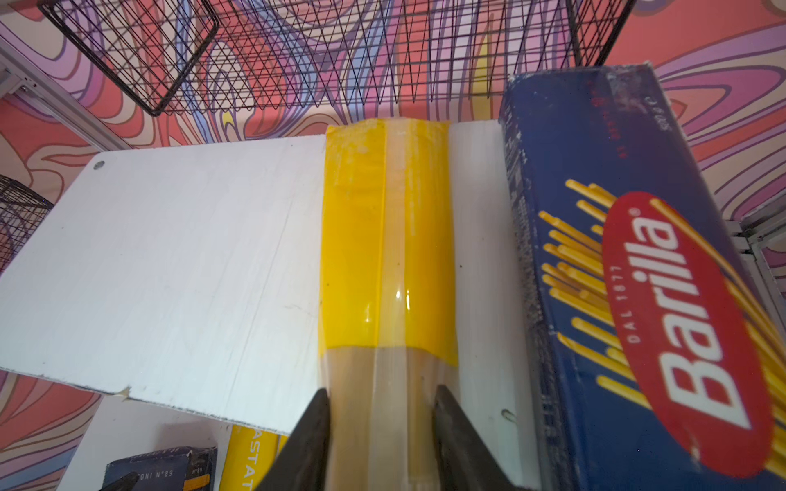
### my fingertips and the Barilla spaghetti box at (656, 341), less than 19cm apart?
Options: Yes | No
Yes

